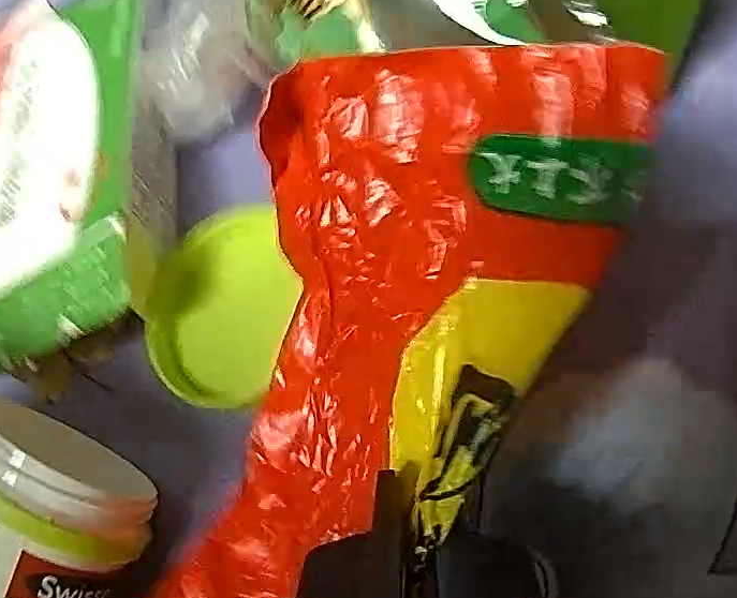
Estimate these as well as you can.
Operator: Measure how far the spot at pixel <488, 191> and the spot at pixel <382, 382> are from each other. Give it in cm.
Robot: Approx. 3.7 cm
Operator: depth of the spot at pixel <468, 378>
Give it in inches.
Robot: Approx. 4.1 in
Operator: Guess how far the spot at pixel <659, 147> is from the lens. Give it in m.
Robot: Approx. 0.152 m
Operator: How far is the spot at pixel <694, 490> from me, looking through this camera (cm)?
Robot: Approx. 11.9 cm
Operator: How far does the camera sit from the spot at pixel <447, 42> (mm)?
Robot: Approx. 118 mm
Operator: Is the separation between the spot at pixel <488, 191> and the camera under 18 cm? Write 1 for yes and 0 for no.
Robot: 1
